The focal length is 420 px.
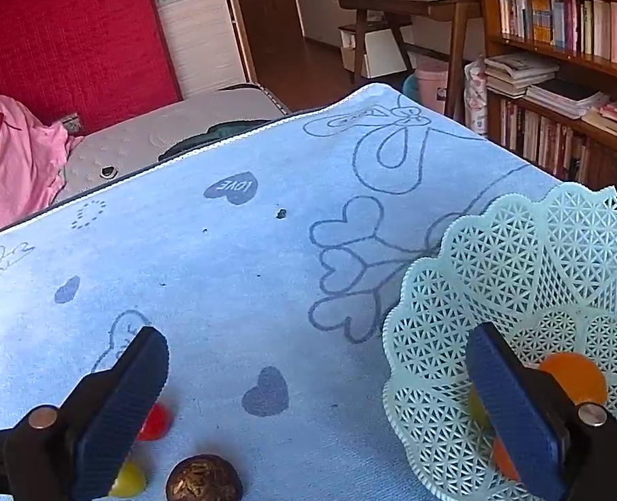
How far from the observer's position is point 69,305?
0.355 meters

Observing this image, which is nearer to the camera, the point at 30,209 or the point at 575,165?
the point at 30,209

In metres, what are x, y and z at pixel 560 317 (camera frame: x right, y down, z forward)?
(0.159, 0.046, 0.231)

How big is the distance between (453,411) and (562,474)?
0.151 metres

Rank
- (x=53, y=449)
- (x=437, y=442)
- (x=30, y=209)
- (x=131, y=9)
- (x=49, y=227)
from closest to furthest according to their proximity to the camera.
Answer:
(x=53, y=449), (x=437, y=442), (x=49, y=227), (x=30, y=209), (x=131, y=9)

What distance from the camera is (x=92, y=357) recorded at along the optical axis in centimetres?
30.0

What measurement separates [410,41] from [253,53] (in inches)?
98.99

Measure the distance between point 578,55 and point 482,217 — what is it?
55.51 inches

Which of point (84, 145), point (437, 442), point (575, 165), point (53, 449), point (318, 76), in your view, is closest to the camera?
point (53, 449)

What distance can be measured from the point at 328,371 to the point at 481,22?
206.8cm

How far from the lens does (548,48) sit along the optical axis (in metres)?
1.262

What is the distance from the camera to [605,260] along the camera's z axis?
226mm

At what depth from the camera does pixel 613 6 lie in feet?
3.052

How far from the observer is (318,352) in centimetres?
27.4

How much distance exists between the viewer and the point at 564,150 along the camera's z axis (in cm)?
144.6

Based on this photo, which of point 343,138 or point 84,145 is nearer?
point 343,138

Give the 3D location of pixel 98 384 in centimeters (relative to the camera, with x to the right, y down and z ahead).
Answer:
(-4.9, 3.2, 8.5)

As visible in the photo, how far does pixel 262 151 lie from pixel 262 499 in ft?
1.399

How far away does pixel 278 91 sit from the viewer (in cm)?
331.8

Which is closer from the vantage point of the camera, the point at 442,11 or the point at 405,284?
the point at 405,284

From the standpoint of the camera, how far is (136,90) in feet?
8.864

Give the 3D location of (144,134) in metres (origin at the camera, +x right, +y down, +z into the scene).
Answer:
(-0.785, -0.541, 1.844)

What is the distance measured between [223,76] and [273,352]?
3.330 m
